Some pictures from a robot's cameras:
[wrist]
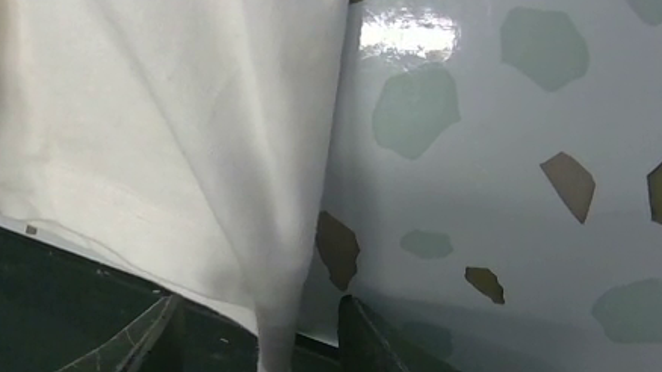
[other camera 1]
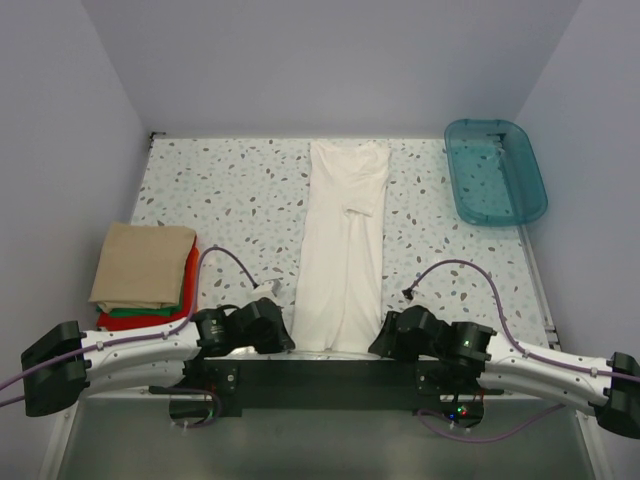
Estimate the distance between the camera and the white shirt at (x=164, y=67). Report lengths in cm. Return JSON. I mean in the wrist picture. {"value_cm": 13.1}
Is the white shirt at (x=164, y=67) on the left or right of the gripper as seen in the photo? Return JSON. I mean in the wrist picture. {"value": "left"}
